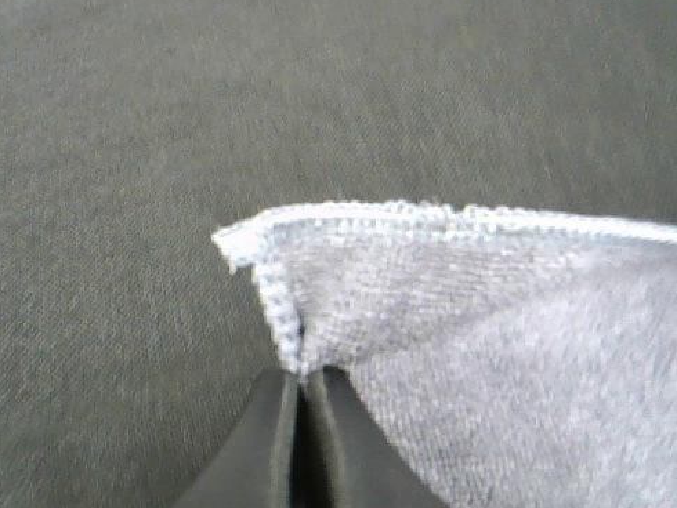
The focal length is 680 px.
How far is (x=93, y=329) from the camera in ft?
0.67

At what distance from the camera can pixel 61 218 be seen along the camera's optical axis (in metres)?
0.23

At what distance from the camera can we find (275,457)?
0.284 feet

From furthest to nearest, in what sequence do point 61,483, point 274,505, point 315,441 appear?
point 61,483 > point 315,441 > point 274,505

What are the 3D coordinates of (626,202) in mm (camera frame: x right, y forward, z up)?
(88, 217, 16)

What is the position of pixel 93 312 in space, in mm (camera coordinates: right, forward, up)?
(-76, 207, -18)

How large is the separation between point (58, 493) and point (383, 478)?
0.419 feet

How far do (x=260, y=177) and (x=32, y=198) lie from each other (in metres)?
0.08

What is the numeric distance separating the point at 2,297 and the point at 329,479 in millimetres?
166

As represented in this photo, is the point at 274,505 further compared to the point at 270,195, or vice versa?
the point at 270,195

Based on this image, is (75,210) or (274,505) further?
(75,210)

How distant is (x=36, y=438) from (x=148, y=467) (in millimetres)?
33

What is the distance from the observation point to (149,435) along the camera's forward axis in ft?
0.61

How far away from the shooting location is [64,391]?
193 mm

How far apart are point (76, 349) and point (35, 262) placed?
3.8 centimetres

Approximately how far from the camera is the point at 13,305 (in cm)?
21.0

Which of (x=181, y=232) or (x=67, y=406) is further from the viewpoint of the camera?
(x=181, y=232)

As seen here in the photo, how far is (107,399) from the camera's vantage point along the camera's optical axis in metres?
0.19

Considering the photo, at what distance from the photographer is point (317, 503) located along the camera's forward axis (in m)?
0.09

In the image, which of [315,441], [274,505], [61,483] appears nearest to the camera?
[274,505]

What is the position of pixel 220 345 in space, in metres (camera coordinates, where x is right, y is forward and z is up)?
(-0.035, 0.199, -0.027)

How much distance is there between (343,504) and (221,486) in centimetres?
1.4

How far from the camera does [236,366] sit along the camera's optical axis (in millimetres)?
196
